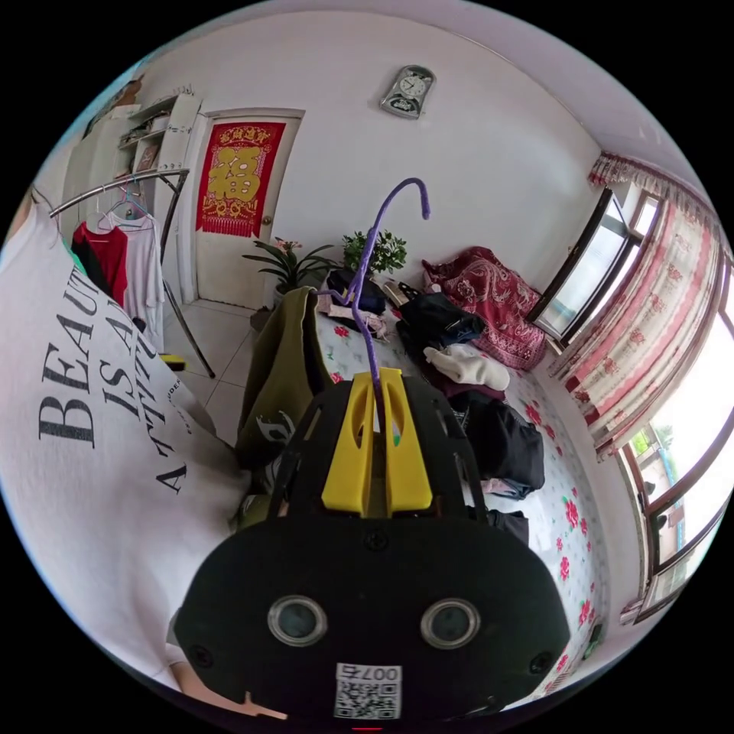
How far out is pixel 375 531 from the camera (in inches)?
1.82

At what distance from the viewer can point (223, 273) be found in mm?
1511

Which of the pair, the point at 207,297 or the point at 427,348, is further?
the point at 207,297

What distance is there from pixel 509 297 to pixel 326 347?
1.470 metres

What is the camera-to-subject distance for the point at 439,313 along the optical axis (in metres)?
0.943

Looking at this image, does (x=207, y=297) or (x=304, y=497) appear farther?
(x=207, y=297)

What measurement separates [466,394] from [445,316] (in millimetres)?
355

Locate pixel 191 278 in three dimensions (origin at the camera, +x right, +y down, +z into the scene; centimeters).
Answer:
(-161.7, -86.4, 144.4)

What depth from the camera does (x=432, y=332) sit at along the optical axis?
0.964 metres

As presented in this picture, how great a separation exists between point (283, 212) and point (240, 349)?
1.036 metres

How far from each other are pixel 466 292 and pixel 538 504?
1.372 m

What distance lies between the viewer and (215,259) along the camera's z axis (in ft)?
4.655

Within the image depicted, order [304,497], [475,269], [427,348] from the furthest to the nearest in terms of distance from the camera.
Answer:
[475,269] → [427,348] → [304,497]

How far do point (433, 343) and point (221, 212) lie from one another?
6.082 feet

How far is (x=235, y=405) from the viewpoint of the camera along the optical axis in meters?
1.107

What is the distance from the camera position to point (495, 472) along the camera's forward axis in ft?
1.846

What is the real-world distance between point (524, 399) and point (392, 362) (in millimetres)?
1175

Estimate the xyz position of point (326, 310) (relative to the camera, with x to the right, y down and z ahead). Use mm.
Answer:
(-204, -305, 990)

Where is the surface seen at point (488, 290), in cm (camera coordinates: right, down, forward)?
(86.8, -60.7, 135.4)

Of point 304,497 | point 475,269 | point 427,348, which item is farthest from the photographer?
point 475,269

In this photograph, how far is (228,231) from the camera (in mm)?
1277

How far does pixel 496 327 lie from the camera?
57.18 inches

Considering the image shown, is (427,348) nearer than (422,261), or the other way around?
(427,348)
